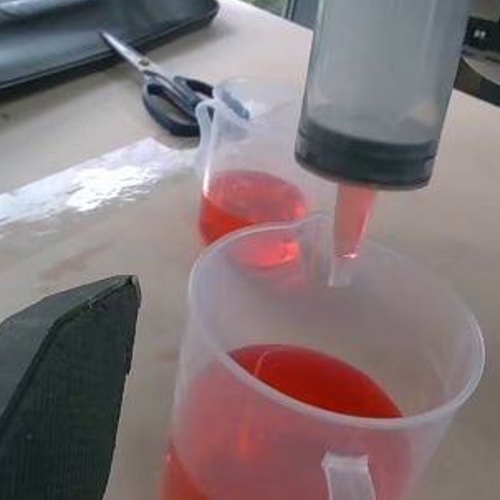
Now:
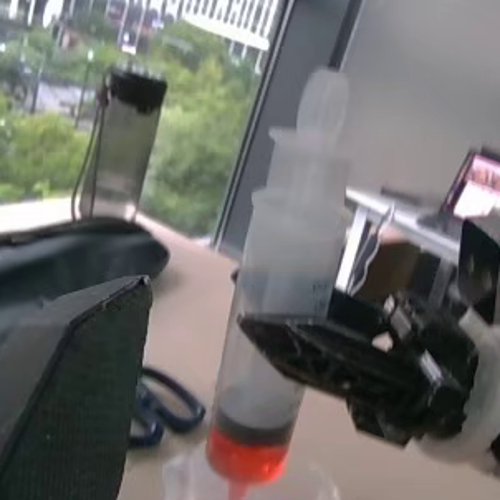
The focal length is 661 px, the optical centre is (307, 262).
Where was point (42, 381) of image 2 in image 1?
on the gripper
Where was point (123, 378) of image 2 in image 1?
on the gripper
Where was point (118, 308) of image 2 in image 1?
on the gripper
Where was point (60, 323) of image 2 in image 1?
on the gripper
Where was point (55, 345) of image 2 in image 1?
on the gripper
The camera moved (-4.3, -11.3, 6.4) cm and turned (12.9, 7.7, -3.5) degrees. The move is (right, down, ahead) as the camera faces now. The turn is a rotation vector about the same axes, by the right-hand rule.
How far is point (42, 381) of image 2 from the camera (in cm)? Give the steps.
In image 1: it moves with the camera, so can't triangulate
Estimated depth ≈ 6.7 cm
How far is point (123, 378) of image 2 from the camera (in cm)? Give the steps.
In image 1: it moves with the camera, so can't triangulate
Estimated depth ≈ 8.7 cm
